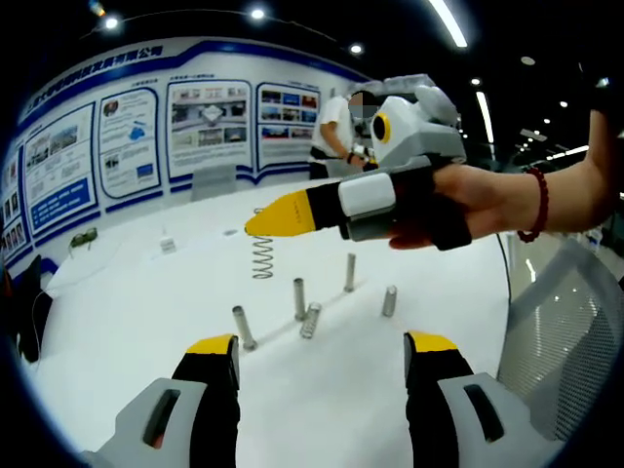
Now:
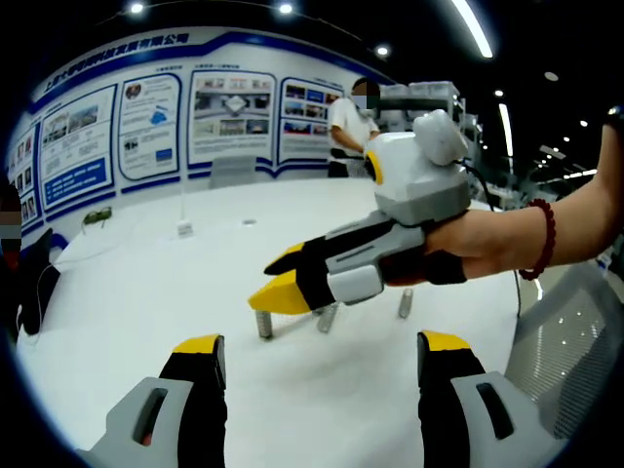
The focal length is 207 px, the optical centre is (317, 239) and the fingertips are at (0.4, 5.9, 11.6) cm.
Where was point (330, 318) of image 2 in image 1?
[313, 323]
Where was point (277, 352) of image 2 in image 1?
[264, 359]
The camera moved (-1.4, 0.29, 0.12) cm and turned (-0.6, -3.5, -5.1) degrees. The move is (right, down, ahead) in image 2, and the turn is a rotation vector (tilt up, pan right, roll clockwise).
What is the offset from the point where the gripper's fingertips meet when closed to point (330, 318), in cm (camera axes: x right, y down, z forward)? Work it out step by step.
In image 1: (313, 323)
Lens distortion: too large to triangulate
Depth by eye ≈ 23.7 cm
Right of the camera ≈ 1.6 cm
Down from the camera ≈ 9.6 cm
From the fingertips = (right, down, depth) - fingertips = (1.6, 9.6, 23.7) - (0.4, 5.9, 11.6) = (1.2, 3.7, 12.1) cm
Would closing now pinch that exact spot? no
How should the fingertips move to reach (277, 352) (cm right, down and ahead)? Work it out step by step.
In image 1: (264, 359)
Lens distortion: too large to triangulate
Depth by eye ≈ 19.1 cm
Right of the camera ≈ -4.2 cm
Down from the camera ≈ 11.9 cm
From the fingertips = (right, down, depth) - fingertips = (-4.2, 11.9, 19.1) - (0.4, 5.9, 11.6) = (-4.6, 6.0, 7.5) cm
Would closing now pinch that exact spot? no
